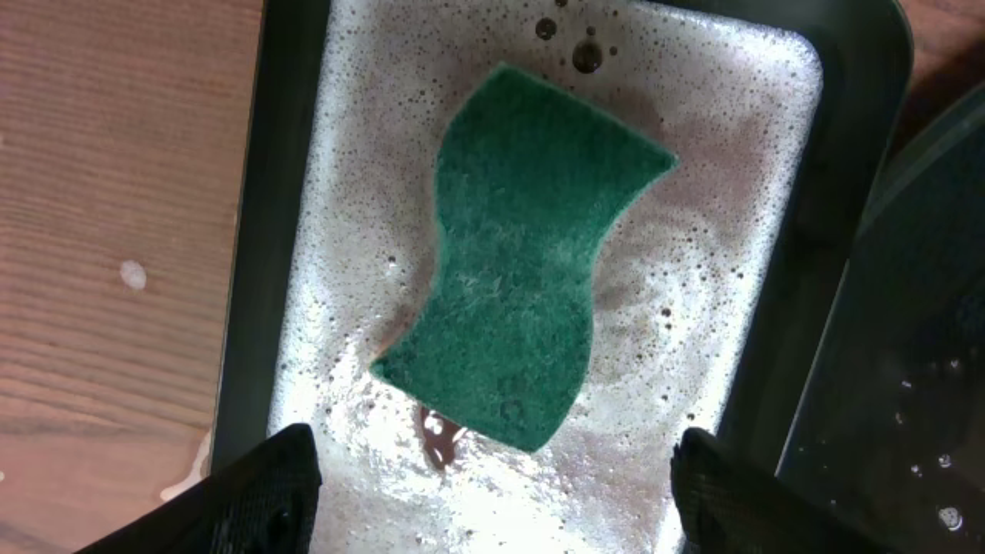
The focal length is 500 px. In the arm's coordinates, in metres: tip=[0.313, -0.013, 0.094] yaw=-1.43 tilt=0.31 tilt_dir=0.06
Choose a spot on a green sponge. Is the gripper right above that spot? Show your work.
Green sponge: at (524, 293)
Spot straight below the gripper: (487, 348)
Error right in the picture ~ 0.012 m
Error up in the picture ~ 0.020 m
Picture right, in the arm's axes = (cos(yaw), sin(yaw)) = (cos(-1.43), sin(-1.43)) = (0.140, -0.990)
Picture up, in the arm's axes = (-sin(yaw), cos(yaw)) = (0.990, 0.140)
Move = error right * picture right + error up * picture up = 0.012 * (0.140, -0.990) + 0.020 * (0.990, 0.140) = (0.021, -0.009) m
New position = tip + move = (0.313, -0.013) + (0.021, -0.009) = (0.334, -0.022) m
Distance to move = sqrt(0.021**2 + (-0.009)**2) = 0.023 m
Lined up (within 0.02 m)? 0.023 >= 0.02, so no
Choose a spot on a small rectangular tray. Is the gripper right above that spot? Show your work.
Small rectangular tray: at (293, 231)
Spot straight below the gripper: (487, 348)
Error right in the picture ~ -0.072 m
Error up in the picture ~ 0.038 m
Picture right, in the arm's axes = (cos(yaw), sin(yaw)) = (cos(-1.43), sin(-1.43)) = (0.140, -0.990)
Picture up, in the arm's axes = (-sin(yaw), cos(yaw)) = (0.990, 0.140)
Move = error right * picture right + error up * picture up = -0.072 * (0.140, -0.990) + 0.038 * (0.990, 0.140) = (0.028, 0.077) m
New position = tip + move = (0.313, -0.013) + (0.028, 0.077) = (0.341, 0.064) m
Distance to move = sqrt(0.028**2 + 0.077**2) = 0.082 m
Lined up (within 0.02 m)? 0.082 >= 0.02, so no
